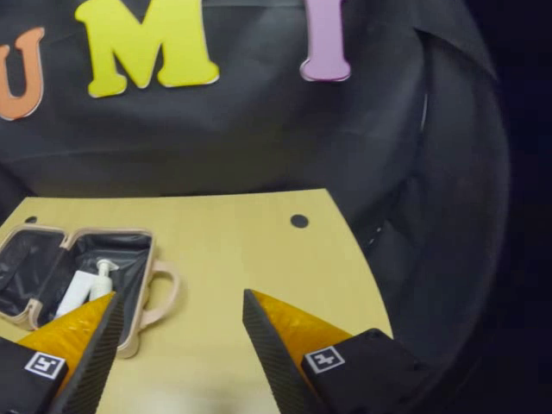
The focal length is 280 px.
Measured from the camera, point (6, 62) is 42.0 cm away.
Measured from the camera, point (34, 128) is 56.2 cm away.
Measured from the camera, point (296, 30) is 57.0 cm away.
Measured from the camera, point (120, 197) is 75.0 cm away.
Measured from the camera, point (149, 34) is 49.9 cm away.
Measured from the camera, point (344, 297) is 55.8 cm away.
